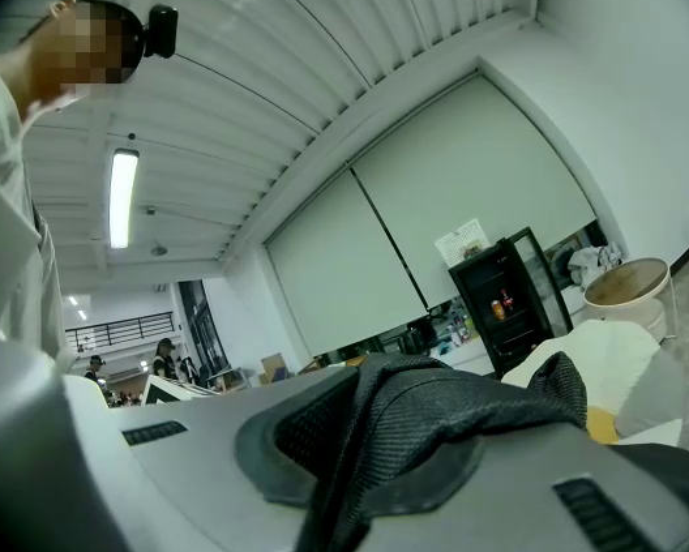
Which of pixel (530, 255) and pixel (324, 111) is at the greater distance from the camera?

That's pixel (324, 111).

Which of pixel (230, 313) and pixel (341, 294) is at the greater distance from the camera?

That's pixel (230, 313).

Which of pixel (232, 312) and pixel (195, 226) is at the greater distance from the camera?

That's pixel (232, 312).

What's the camera's distance to pixel (521, 201), in feet?

3.9 ft, roughly.

For the log: distance between pixel (195, 226) and pixel (324, 111), in feet?

My estimate is 7.0 ft.

How far off is pixel (232, 312) from pixel (530, 255), in feet?

13.5 ft or so.

